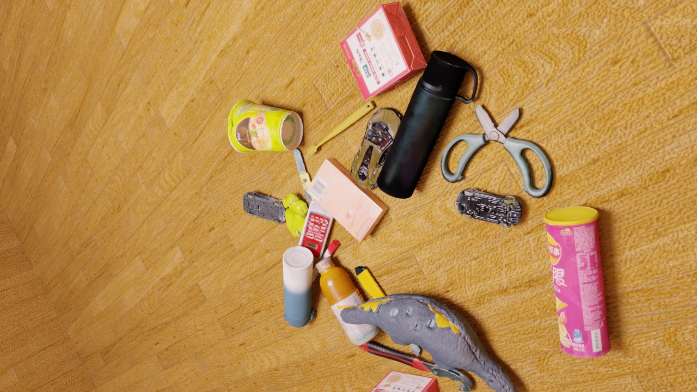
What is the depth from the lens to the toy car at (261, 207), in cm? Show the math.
Edge pixels: (242, 199), (284, 212)
Real size parallel to the image plane ≈ 10.0 cm
Size in the image = √((284 - 242)² + (212 - 199)²) = 44 px
Focal length ≈ 500 px
Distance from the camera = focal length · real size / size in the image = 500 · 10.0 / 44 = 113.6 cm
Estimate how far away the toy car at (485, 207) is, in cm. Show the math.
Edge pixels: (456, 201), (521, 214)
Real size parallel to the image plane ≈ 10.7 cm
Size in the image = √((521 - 456)² + (214 - 201)²) = 66 px
Distance from the camera = focal length · real size / size in the image = 500 · 10.7 / 66 = 81.1 cm
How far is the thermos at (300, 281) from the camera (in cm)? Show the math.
Edge pixels: (298, 245), (298, 327)
Real size parallel to the image plane ≈ 18.0 cm
Size in the image = 327 - 245 = 82 px
Distance from the camera = focal length · real size / size in the image = 500 · 18.0 / 82 = 109.8 cm
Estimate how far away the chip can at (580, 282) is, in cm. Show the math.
Edge pixels: (570, 206), (583, 358)
Real size parallel to the image plane ≈ 22.1 cm
Size in the image = √((583 - 570)² + (358 - 206)²) = 153 px
Distance from the camera = focal length · real size / size in the image = 500 · 22.1 / 153 = 72.2 cm
